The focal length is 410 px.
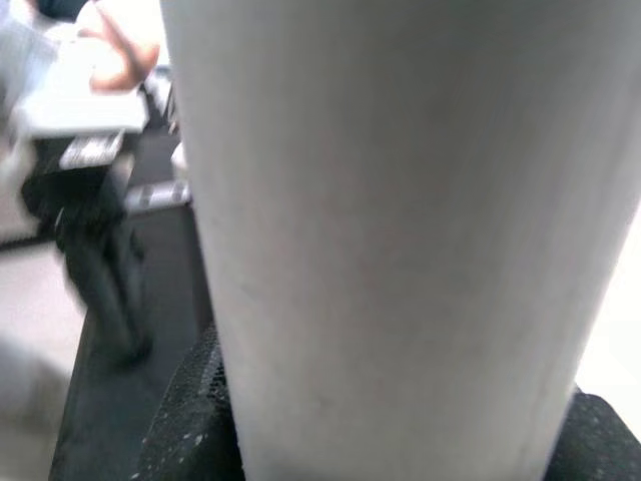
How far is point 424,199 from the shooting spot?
1.60 inches

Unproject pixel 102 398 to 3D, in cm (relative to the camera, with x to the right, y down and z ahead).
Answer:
(-12.1, 9.0, 22.5)

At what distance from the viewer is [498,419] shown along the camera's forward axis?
0.054m

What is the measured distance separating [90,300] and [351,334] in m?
0.201

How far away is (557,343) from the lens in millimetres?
52

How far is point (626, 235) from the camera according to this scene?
0.050 metres

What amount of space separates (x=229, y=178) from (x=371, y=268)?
0.063 ft

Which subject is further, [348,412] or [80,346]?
[80,346]

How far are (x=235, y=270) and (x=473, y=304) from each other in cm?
2.9

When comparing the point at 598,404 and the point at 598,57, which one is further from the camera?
the point at 598,404

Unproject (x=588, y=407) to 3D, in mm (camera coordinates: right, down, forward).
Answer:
(42, 27, 64)

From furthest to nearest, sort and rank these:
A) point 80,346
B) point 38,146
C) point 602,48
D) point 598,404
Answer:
point 80,346
point 38,146
point 598,404
point 602,48

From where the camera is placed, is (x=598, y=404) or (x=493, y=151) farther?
(x=598, y=404)

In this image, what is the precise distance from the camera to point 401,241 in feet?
0.141

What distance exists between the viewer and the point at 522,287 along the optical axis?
0.045 m

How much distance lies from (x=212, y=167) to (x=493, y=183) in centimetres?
3.1

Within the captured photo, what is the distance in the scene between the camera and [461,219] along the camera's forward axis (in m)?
0.041

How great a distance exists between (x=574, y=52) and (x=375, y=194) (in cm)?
2.2

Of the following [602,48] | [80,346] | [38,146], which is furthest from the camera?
[80,346]

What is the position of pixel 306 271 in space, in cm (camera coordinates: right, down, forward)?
(-0.2, 0.4, 4.7)

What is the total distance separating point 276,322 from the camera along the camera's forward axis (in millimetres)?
52

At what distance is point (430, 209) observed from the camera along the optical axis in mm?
41
